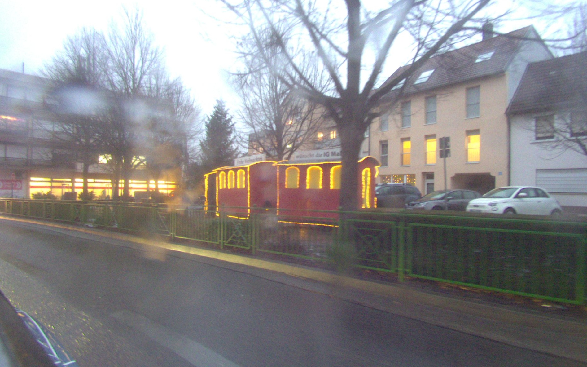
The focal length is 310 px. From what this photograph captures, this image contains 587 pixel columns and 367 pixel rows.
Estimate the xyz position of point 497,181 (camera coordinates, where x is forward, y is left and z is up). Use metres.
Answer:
(24.65, -16.06, 0.17)

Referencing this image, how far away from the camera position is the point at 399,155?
82.4ft

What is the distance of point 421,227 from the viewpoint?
434 cm

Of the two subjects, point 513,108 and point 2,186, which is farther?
point 2,186

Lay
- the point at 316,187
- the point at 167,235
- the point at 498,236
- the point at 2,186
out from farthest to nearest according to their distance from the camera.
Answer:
1. the point at 2,186
2. the point at 316,187
3. the point at 167,235
4. the point at 498,236

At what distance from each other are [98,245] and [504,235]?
29.6 ft

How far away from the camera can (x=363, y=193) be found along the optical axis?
5940 millimetres

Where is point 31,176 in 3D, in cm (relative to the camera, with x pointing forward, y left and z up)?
(3281, 2816, 75)

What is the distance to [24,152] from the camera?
106 feet

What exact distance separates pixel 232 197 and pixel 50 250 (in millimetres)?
5854

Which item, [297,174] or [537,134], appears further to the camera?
[537,134]

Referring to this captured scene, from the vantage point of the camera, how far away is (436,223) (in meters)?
4.22

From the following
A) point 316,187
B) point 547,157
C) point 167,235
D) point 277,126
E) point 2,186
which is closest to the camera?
point 167,235

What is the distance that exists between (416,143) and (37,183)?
3853 centimetres

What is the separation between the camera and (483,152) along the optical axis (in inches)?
812

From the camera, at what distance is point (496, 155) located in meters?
20.1

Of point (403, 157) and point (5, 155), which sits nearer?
point (403, 157)

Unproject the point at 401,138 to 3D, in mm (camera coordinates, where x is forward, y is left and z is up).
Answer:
(25079, -8729, 3555)

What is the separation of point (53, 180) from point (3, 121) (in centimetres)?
918

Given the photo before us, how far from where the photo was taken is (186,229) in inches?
314

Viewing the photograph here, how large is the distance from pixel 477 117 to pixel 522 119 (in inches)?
96.0

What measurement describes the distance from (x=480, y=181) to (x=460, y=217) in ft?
79.4

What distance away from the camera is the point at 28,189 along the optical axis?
32450 millimetres
